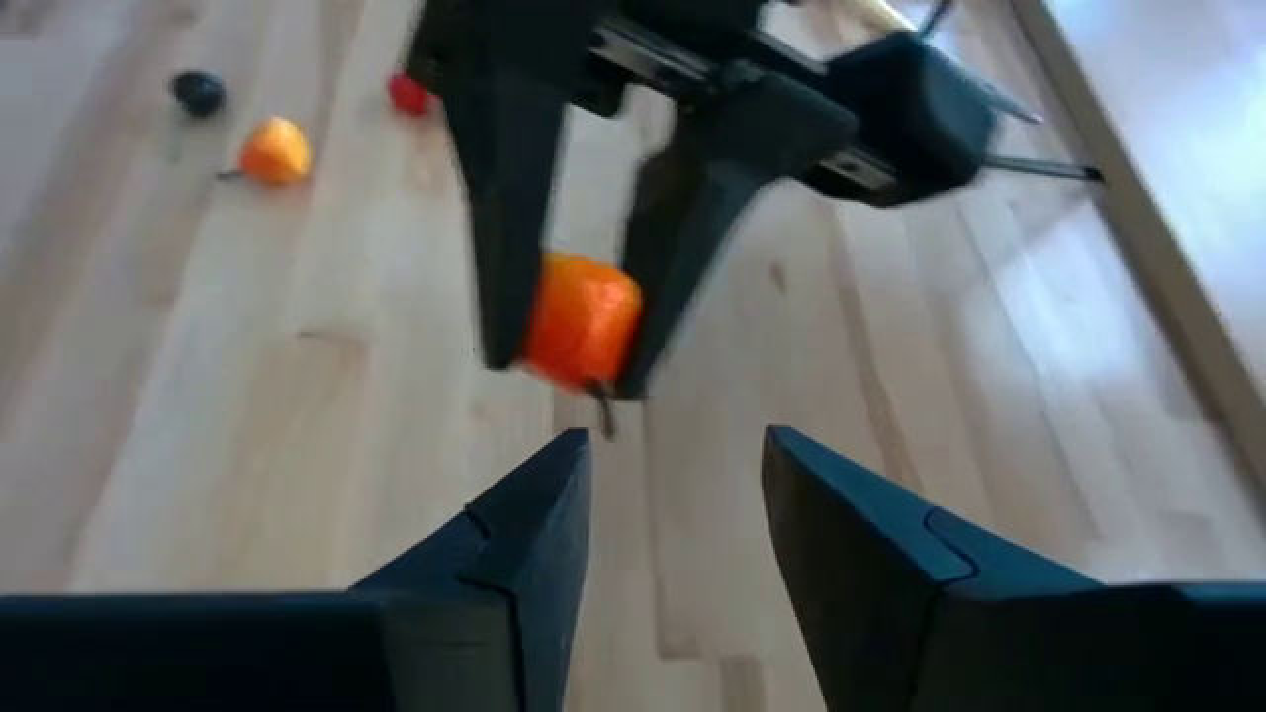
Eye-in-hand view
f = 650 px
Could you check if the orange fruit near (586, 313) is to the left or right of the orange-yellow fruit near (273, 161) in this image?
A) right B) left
A
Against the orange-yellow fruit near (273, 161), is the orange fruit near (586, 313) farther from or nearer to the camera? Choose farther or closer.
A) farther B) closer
B
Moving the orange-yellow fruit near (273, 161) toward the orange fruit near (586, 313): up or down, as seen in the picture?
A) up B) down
B
